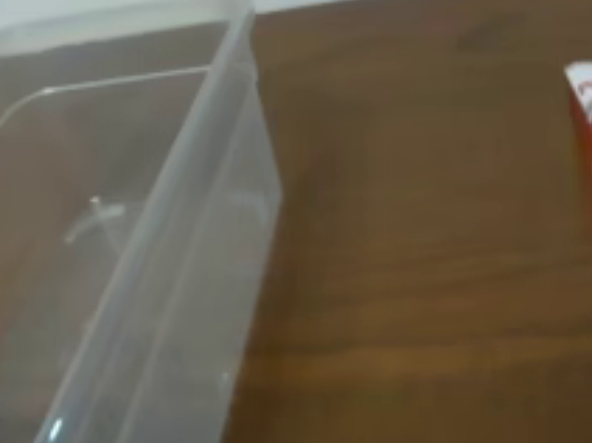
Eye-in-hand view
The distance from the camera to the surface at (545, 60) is 48.0 cm.
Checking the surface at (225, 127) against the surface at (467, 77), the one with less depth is the surface at (225, 127).
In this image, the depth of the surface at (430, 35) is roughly 53.6 cm.
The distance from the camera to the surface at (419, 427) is 31.2 cm.
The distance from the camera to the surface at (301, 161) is 46.1 cm.
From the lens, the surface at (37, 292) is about 42.6 cm away.
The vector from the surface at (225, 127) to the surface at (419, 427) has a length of 12.8 cm.
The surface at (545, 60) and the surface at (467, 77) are 4.4 cm apart.
